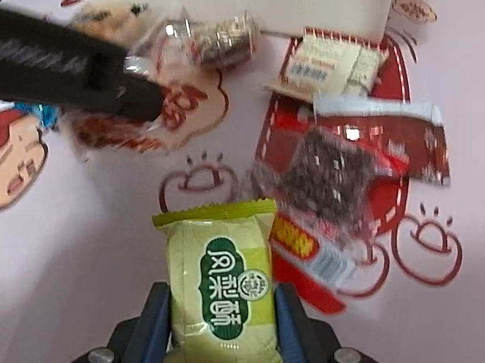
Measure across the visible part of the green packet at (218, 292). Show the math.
Real span ≈ 3.3 cm
Opposite edges: (172, 296), (272, 289)
Apparent span = √((272 - 172)² + (296 - 289)²) = 100 px
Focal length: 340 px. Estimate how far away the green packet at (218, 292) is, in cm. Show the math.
Distance = focal length · real span / apparent span = 340 · 3.3 / 100 = 11.2 cm
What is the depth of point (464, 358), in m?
0.122
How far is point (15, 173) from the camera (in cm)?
22.6
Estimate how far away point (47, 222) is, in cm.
19.7
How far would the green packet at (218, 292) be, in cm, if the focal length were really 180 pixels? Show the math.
Distance = focal length · real span / apparent span = 180 · 3.3 / 100 = 5.9 cm
